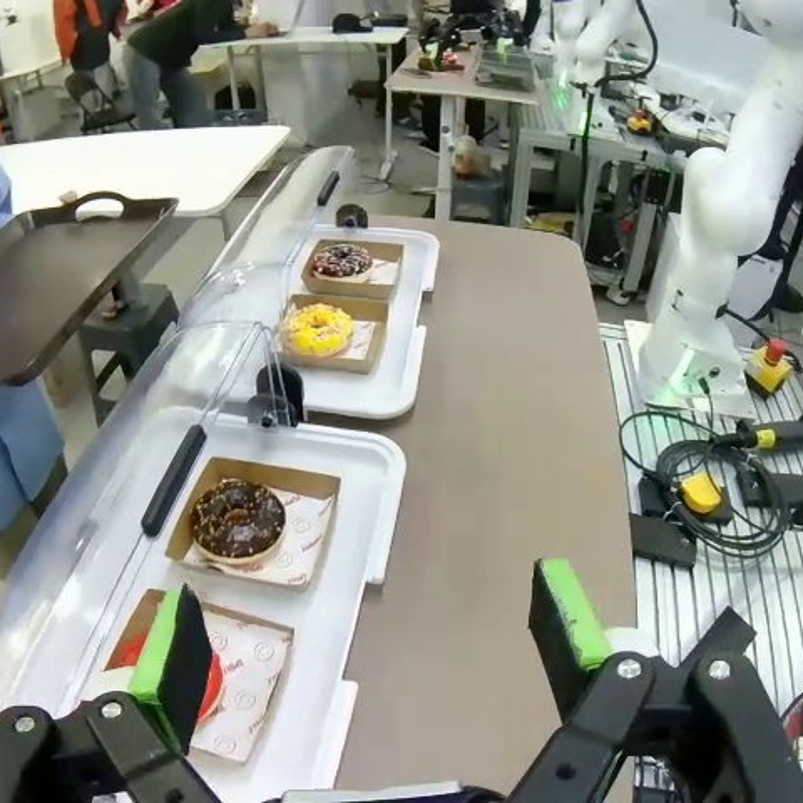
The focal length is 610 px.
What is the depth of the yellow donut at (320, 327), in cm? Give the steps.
Physical span ≈ 8.7 cm
Edge pixels: (285, 330), (352, 330)
Span in the image = 352 − 285 = 67 px
Distance from the camera = focal length × physical span ÷ span in the image = 610 × 8.7 ÷ 67 = 79.2 cm
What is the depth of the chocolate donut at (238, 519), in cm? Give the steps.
Physical span ≈ 8.7 cm
Edge pixels: (193, 511), (281, 533)
Span in the image = √((281 − 193)² + (533 − 511)²) = 91 px
Distance from the camera = focal length × physical span ÷ span in the image = 610 × 8.7 ÷ 91 = 58.3 cm
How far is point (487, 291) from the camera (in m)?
0.894
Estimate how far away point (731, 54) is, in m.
1.620
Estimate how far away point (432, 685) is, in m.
0.476
